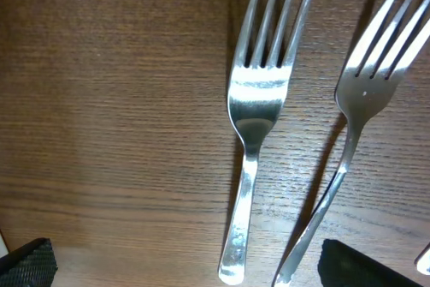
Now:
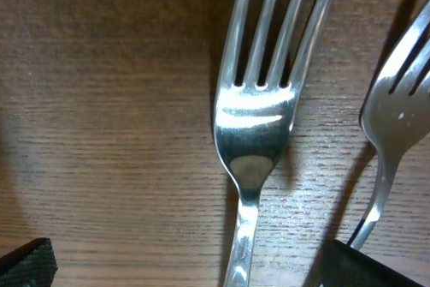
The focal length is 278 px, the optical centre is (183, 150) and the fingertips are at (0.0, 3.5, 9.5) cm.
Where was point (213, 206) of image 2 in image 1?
[224, 161]
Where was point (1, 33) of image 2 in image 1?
[82, 26]
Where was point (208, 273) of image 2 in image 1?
[217, 218]
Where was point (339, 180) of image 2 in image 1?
[320, 142]
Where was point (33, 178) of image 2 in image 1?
[91, 134]
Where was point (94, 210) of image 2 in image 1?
[134, 161]
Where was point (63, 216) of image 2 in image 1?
[110, 166]
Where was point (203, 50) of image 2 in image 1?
[222, 41]
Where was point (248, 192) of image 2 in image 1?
[251, 150]
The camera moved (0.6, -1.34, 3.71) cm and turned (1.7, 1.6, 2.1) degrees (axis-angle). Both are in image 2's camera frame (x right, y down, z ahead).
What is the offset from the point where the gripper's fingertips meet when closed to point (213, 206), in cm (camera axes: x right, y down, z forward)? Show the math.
Match in image 1: (224, 161)
Lens distortion: small
Corrected for the turn = (224, 161) rotated by (-1.7, -1.6, -2.1) degrees = (217, 168)
Parallax in y = 168 - 206 = -38 px
Pixels from centre = 168 - 150 = 18 px
Depth = (focal length × move down - pixels from centre × move ahead) / parallax = (278 × (-1.34) - 18 × 3.71) / (-38) = (-372.52 - 66.78) / (-38) = -439.3 / (-38) = 11.6 cm
Right of the camera = (x - centre x) × depth / focal length = (213 - 183) × 11.6 / 278 = 1.3 cm
Down from the camera = (y - centre y) × depth / focal length = (206 - 150) × 11.6 / 278 = 2.3 cm
From the fingertips = (right, down, depth) - fingertips = (1.3, 2.3, 11.6) - (0.0, 3.5, 9.5) = (1.3, -1.2, 2.1) cm
Between the fingers? no
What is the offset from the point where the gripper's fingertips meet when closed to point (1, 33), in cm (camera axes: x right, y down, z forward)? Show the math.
Match in image 1: (82, 26)
Lens distortion: small
Corrected for the turn = (82, 26) rotated by (-1.7, -1.6, -2.1) degrees = (70, 38)
Parallax in x = 70 - 1 = 69 px
Pixels from centre = 70 - 183 = -113 px
Depth = (focal length × move right - pixels from centre × move ahead) / parallax = (278 × 0.6 - (-113) × 3.71) / 69 = (166.8 - (-419.23)) / 69 = 586.03 / 69 = 8.5 cm
Right of the camera = (x - centre x) × depth / focal length = (1 - 183) × 8.5 / 278 = -5.6 cm
Down from the camera = (y - centre y) × depth / focal length = (33 - 150) × 8.5 / 278 = -3.6 cm
From the fingertips = (right, down, depth) - fingertips = (-5.6, -3.6, 8.5) - (0.0, 3.5, 9.5) = (-5.6, -7.1, -1.0) cm
Between the fingers? no
